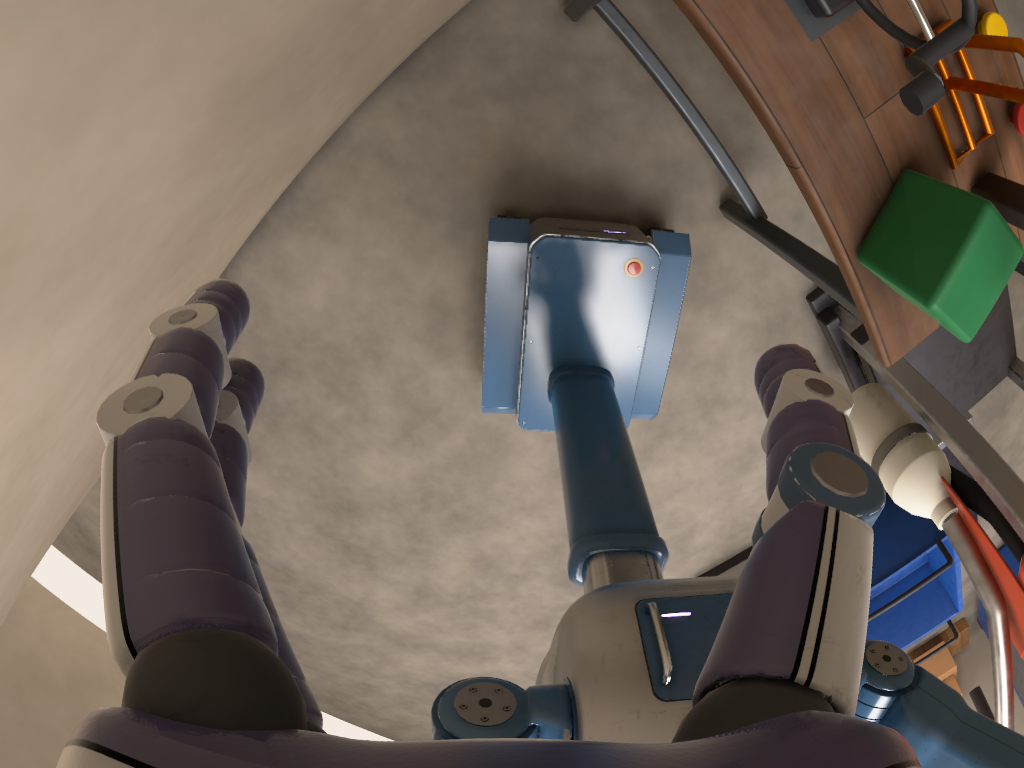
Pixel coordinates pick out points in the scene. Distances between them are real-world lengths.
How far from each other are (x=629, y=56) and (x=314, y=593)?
102.14 inches

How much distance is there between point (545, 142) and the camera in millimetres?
1288

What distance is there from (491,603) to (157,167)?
2.296 metres

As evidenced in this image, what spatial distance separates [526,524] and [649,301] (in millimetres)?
1141

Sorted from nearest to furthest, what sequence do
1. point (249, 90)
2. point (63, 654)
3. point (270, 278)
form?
point (249, 90), point (270, 278), point (63, 654)

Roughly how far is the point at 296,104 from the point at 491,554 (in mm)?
1857

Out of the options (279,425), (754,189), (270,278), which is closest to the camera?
(754,189)

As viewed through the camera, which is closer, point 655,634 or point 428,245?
point 655,634

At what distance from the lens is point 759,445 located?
184.4 cm

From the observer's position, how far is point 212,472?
0.063 m

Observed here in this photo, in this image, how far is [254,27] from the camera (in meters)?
0.420

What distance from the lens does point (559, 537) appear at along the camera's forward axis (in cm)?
208.8

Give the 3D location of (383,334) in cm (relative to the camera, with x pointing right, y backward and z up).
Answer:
(-40.2, -159.1, 15.5)

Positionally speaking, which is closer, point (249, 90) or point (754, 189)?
point (249, 90)

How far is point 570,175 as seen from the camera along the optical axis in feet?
4.384

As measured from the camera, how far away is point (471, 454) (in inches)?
72.69

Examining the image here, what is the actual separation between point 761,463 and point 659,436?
19.21 inches

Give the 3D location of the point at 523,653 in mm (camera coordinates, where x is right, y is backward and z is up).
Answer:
(64, -2622, -1493)

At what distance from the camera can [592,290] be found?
1236 mm

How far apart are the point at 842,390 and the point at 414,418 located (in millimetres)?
1711

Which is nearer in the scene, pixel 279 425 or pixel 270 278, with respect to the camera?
pixel 270 278

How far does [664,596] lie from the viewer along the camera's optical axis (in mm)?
491

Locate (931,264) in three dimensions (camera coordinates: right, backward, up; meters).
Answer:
(0.500, -0.468, 0.142)
